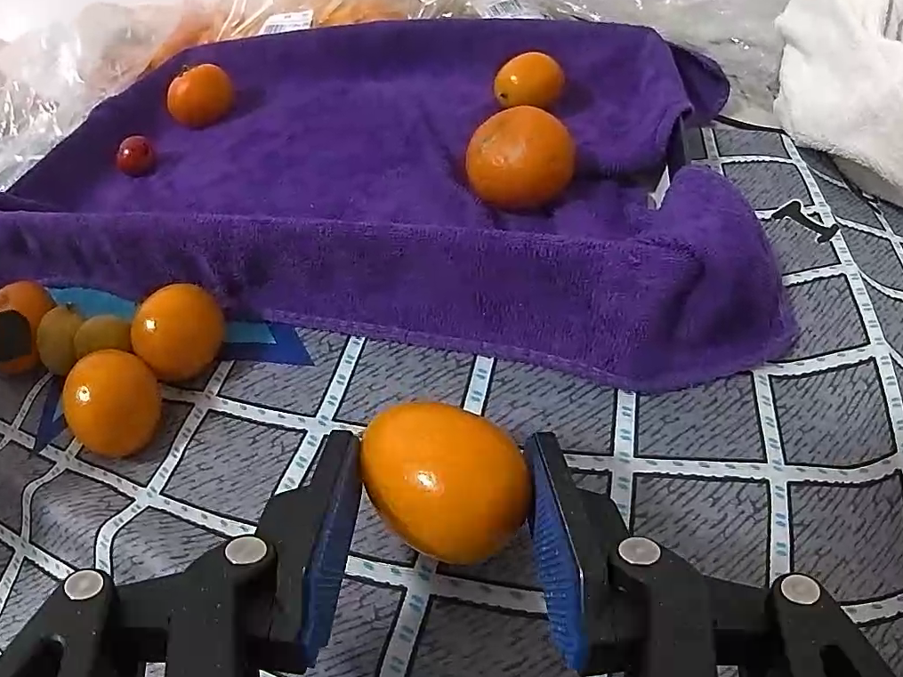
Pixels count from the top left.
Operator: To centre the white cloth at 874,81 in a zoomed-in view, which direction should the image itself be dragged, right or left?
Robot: left
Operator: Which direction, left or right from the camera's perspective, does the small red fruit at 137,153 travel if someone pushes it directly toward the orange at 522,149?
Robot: right
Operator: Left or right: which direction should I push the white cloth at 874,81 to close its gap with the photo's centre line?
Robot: left
